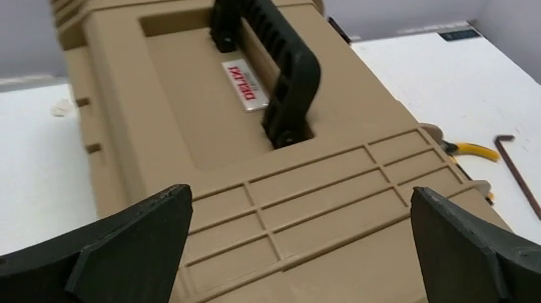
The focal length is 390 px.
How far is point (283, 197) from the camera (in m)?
0.229
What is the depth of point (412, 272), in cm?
21.5
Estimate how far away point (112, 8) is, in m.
0.322
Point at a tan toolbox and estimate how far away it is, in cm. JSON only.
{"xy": [299, 291], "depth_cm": 20.0}
